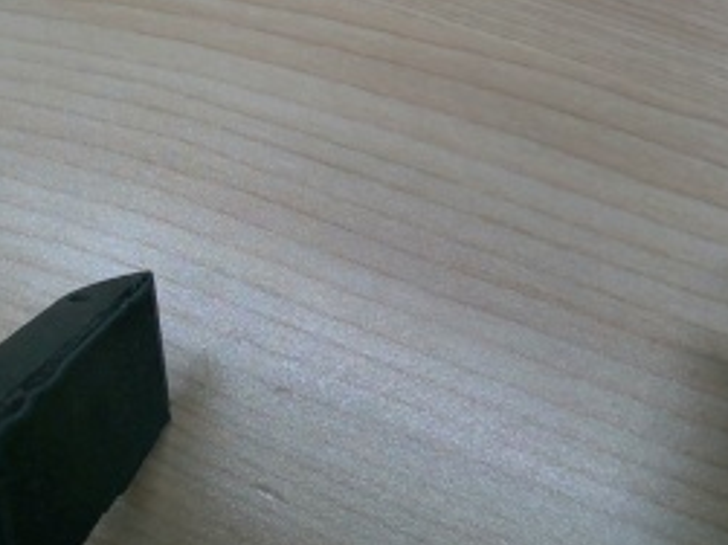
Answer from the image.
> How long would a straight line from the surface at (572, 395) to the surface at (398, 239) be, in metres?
0.040m
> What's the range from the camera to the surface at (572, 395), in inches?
4.0in
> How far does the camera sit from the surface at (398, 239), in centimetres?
11.4cm
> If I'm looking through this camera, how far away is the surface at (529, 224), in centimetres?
11.4cm
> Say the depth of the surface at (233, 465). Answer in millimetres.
100mm
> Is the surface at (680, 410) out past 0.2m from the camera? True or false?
False
